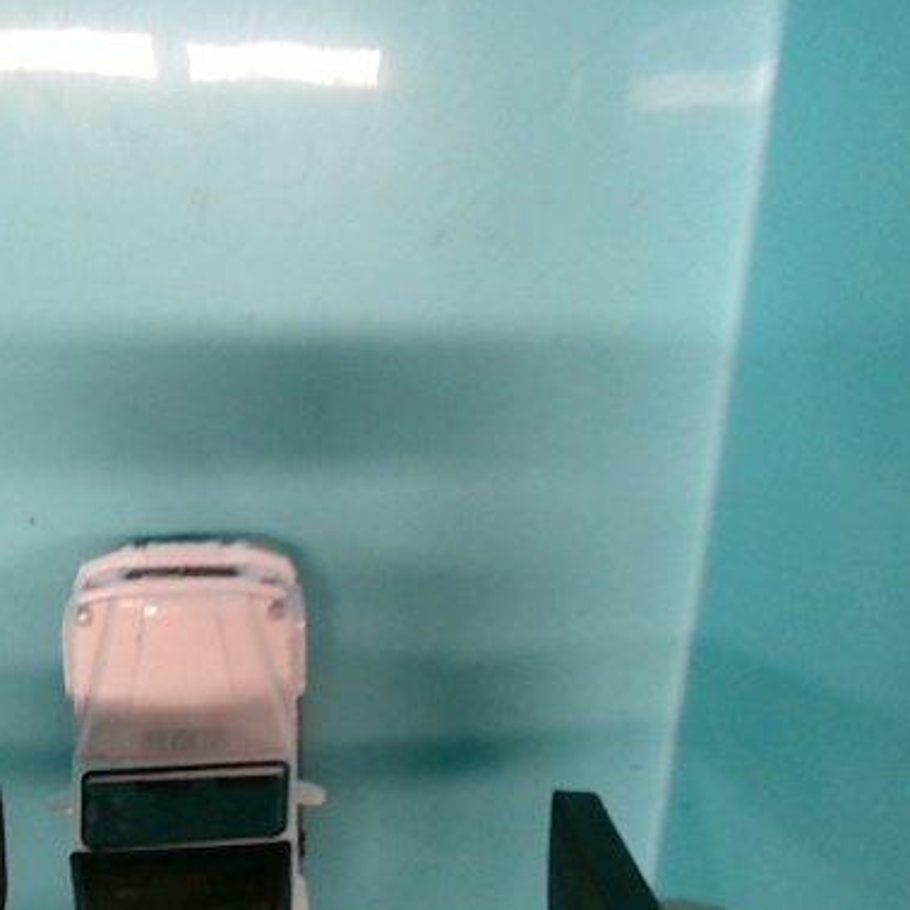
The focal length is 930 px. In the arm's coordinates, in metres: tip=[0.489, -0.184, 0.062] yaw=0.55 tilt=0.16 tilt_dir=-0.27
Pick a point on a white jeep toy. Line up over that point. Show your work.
White jeep toy: at (183, 723)
Going straight down, the gripper lands at: (277, 732)
Offset right in the picture ≈ -0.019 m
Offset up in the picture ≈ 0.003 m
Picture right, in the arm's axes = (cos(yaw), sin(yaw)) = (cos(0.55), sin(0.55)) = (0.853, 0.523)
Picture up, in the arm's axes = (-sin(yaw), cos(yaw)) = (-0.523, 0.853)
Move = offset right * picture right + offset up * picture up = -0.019 * (0.853, 0.523) + 0.003 * (-0.523, 0.853) = (-0.018, -0.007) m
Target = tip + move = (0.489, -0.184) + (-0.018, -0.007) = (0.471, -0.191) m
Length of the move = sqrt((-0.018)^2 + (-0.007)^2) = 0.019 m
Lined up to begin with (within 0.02 m)? 0.019 < 0.02, so yes
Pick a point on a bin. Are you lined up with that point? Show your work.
Bin: at (824, 378)
Going straight down, the gripper lands at: (277, 732)
Offset right in the picture ≈ 0.112 m
Offset up in the picture ≈ 0.071 m
Picture right, in the arm's axes = (cos(yaw), sin(yaw)) = (cos(0.55), sin(0.55)) = (0.853, 0.523)
Picture up, in the arm's axes = (-sin(yaw), cos(yaw)) = (-0.523, 0.853)
Move = offset right * picture right + offset up * picture up = 0.112 * (0.853, 0.523) + 0.071 * (-0.523, 0.853) = (0.058, 0.119) m
Target = tip + move = (0.489, -0.184) + (0.058, 0.119) = (0.547, -0.065) m
Length of the move = sqrt(0.058^2 + 0.119^2) = 0.132 m
Lined up (within 0.02 m)? 0.132 >= 0.02, so no
